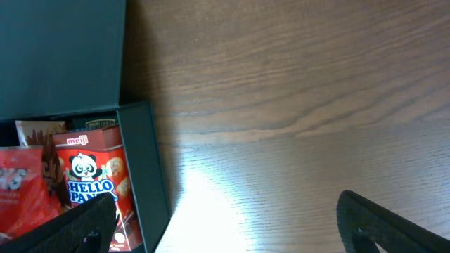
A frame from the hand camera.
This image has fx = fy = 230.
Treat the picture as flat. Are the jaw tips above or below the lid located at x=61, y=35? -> In the picture, the jaw tips are below the lid located at x=61, y=35.
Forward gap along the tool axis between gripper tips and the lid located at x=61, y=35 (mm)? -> 204 mm along the approach axis.
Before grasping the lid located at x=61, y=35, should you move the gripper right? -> No.
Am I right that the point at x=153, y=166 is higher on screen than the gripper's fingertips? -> Yes.
